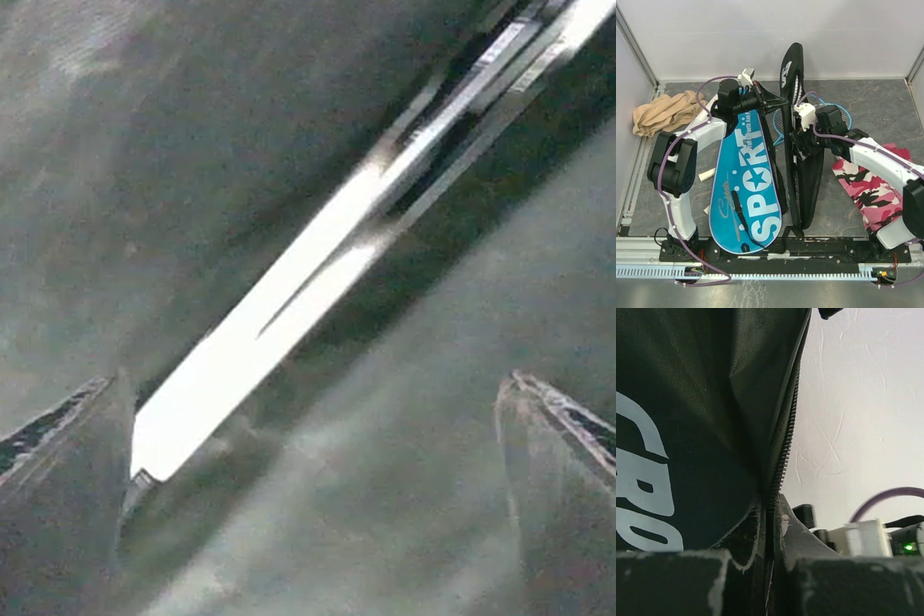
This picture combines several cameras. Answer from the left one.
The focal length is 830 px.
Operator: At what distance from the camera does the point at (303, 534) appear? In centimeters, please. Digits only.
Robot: 27.5
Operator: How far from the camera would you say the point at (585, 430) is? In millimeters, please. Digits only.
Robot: 110
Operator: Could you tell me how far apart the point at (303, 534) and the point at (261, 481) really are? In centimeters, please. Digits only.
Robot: 2.2
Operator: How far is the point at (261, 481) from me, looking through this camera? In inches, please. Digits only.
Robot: 10.9
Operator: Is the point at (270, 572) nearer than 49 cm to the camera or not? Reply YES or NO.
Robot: YES.
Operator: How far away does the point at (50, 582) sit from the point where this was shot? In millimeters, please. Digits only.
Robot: 105
